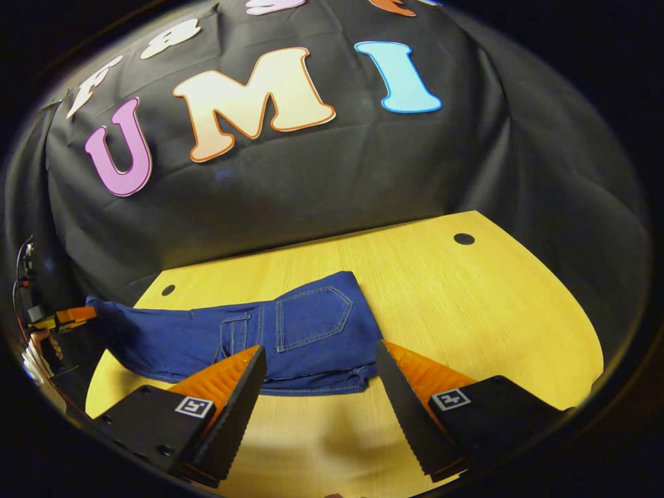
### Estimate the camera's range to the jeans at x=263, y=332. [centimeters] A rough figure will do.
33 cm

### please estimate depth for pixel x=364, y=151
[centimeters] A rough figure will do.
48 cm

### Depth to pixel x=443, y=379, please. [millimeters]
86 mm

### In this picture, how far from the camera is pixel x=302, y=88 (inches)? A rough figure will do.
15 in

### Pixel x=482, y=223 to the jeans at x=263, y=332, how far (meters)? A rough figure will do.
0.63 m

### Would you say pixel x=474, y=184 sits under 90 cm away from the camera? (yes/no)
yes

